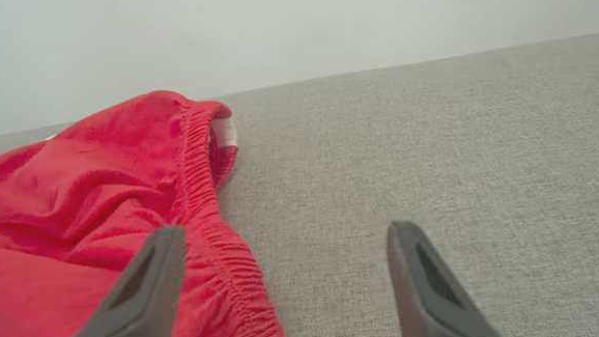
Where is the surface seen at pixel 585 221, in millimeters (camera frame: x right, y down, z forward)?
(128, 23, 221)

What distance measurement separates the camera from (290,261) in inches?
9.01

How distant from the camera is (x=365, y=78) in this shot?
1.425 ft

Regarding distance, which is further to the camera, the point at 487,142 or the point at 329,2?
the point at 329,2

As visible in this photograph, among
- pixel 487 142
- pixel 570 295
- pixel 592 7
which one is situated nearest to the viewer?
pixel 570 295

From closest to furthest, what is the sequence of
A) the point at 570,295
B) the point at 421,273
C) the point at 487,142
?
the point at 421,273, the point at 570,295, the point at 487,142

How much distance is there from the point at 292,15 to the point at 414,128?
320 mm

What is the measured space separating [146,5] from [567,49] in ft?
1.430

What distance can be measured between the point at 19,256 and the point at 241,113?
0.224m

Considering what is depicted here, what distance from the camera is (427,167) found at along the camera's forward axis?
276 millimetres

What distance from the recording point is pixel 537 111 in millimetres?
314

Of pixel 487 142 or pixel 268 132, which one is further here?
pixel 268 132

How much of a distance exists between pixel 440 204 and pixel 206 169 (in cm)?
11.7

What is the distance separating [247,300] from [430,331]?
92mm

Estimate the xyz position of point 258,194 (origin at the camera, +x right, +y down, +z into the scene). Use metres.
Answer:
(-0.022, 0.015, 0.282)

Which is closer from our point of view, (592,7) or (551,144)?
(551,144)

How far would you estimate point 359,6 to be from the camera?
58.6 centimetres

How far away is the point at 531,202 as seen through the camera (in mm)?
237

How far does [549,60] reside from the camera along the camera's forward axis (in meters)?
0.393

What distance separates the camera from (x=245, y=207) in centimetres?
27.1

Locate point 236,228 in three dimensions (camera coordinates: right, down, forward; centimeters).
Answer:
(-3.1, 3.1, 25.7)

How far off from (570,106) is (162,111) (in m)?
0.248

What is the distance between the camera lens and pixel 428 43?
0.600 meters
